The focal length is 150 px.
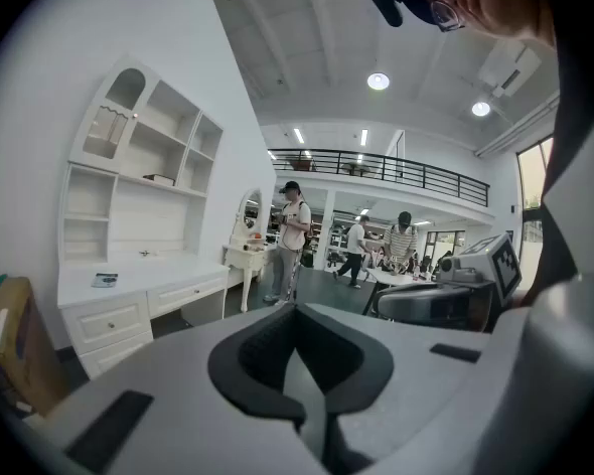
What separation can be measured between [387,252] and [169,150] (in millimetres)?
2786

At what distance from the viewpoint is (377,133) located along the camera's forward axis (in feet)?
14.497

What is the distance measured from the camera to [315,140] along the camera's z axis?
570.9 cm

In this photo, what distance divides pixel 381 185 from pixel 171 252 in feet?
14.636

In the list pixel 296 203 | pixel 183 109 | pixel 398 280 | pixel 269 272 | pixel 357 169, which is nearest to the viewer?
pixel 183 109

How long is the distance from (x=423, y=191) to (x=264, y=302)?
15.121 ft

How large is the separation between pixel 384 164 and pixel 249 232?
416.0 centimetres

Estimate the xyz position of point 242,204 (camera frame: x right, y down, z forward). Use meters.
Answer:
(-0.725, -0.432, 1.914)

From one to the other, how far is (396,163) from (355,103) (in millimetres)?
2211

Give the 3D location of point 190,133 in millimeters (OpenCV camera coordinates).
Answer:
(-749, -733, 808)

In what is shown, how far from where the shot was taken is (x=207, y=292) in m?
0.881

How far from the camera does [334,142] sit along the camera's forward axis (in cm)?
557.1

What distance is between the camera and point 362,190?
3.902 m

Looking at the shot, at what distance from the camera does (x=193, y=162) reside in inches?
43.37

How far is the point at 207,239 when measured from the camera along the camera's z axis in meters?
1.480

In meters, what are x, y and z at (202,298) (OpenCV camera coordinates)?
(-0.816, 0.536, 1.153)

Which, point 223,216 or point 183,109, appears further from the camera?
point 223,216

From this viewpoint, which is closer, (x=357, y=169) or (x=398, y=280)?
(x=398, y=280)

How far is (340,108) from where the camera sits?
371.3cm

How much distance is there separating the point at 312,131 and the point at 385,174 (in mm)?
3329

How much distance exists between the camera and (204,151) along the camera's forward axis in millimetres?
1111

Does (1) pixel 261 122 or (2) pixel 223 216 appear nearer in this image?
(2) pixel 223 216

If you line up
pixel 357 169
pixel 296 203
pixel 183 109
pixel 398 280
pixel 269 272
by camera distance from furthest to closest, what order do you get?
pixel 357 169
pixel 269 272
pixel 296 203
pixel 398 280
pixel 183 109
